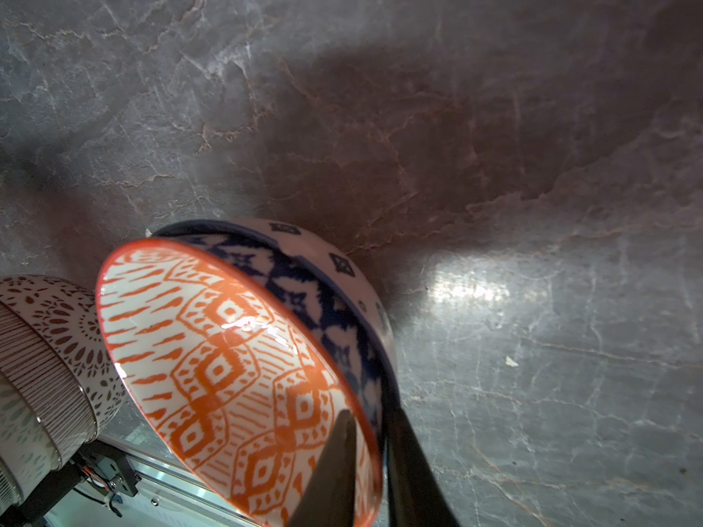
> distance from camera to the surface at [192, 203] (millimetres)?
170 millimetres.
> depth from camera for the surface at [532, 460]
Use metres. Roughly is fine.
0.16 metres.
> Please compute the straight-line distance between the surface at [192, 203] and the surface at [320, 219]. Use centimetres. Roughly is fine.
8 centimetres.
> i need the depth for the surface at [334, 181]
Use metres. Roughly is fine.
0.13 metres.
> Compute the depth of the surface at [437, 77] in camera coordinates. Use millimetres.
104 millimetres.
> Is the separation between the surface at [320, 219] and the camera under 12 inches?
Yes.
